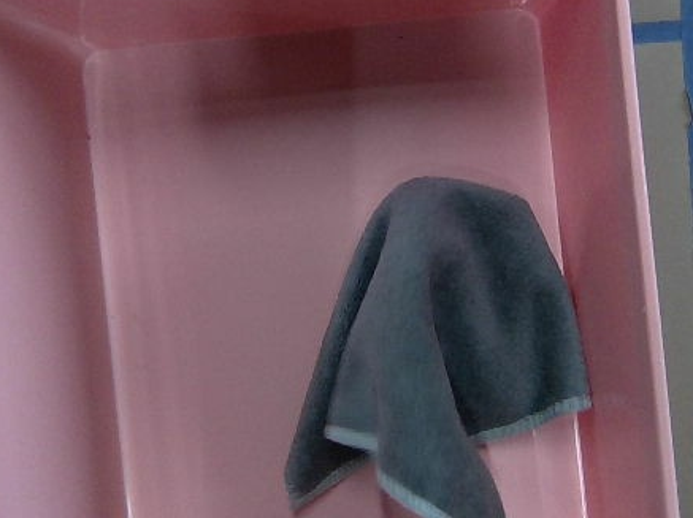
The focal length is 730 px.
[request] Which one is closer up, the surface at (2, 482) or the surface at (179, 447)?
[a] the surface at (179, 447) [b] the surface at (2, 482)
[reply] b
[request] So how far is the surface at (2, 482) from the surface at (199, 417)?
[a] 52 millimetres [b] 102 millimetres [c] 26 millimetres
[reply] b
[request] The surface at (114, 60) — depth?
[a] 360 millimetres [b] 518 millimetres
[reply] a
